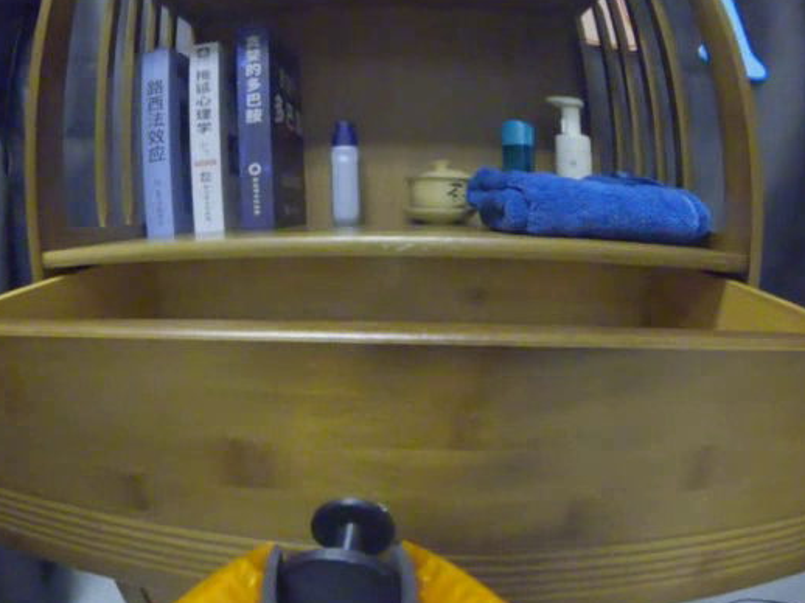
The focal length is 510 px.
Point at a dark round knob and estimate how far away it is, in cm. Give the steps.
Position in the image: (351, 522)
Edges: (313, 519), (395, 530)
Size in the image = √((395 - 313)² + (530 - 519)²) = 83 px
True size ≈ 2.5 cm
Distance = focal length · true size / size in the image = 510 · 2.5 / 83 = 15.4 cm
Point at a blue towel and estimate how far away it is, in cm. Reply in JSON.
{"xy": [628, 209], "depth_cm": 31.6}
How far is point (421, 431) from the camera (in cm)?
13.8
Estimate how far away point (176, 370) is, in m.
0.14
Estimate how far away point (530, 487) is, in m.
0.14
